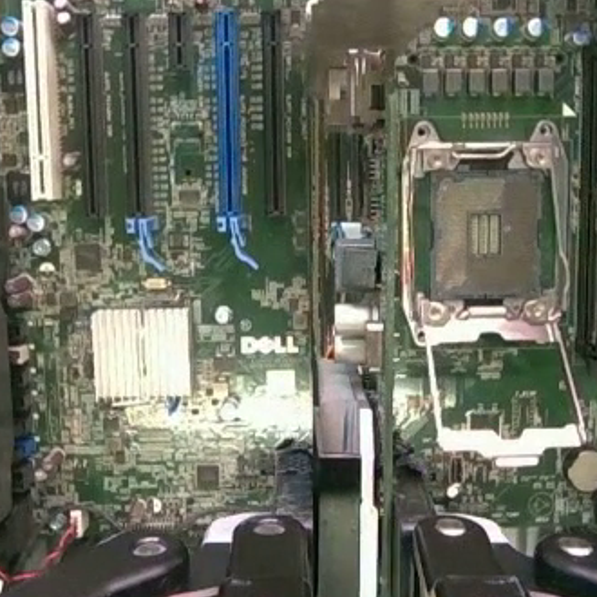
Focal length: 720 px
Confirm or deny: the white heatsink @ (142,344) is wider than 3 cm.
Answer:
Yep
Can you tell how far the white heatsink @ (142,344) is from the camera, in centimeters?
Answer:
32.6
